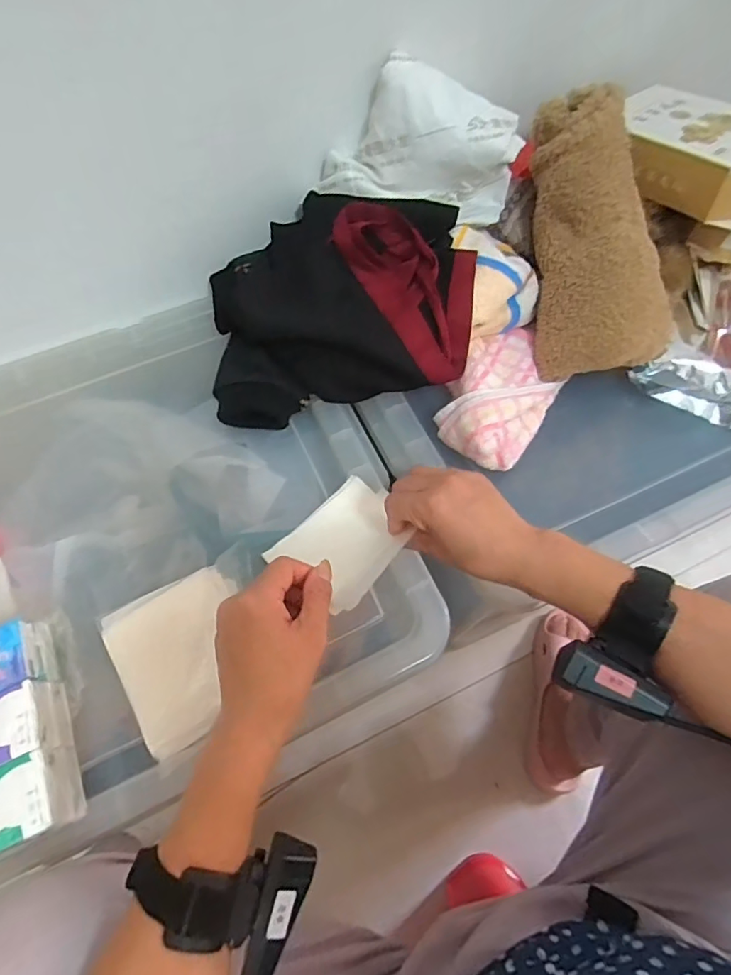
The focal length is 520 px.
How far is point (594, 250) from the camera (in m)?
0.48
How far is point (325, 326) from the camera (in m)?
0.47
